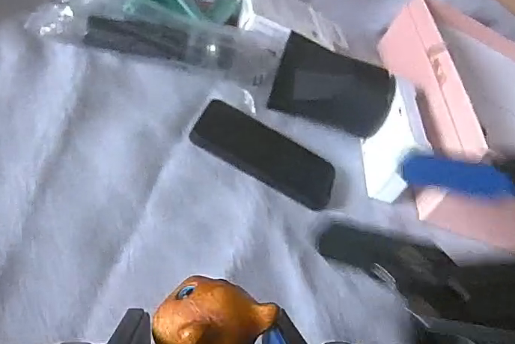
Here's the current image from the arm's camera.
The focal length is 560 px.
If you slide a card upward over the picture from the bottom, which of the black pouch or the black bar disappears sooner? The black bar
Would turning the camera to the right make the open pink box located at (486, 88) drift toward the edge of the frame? No
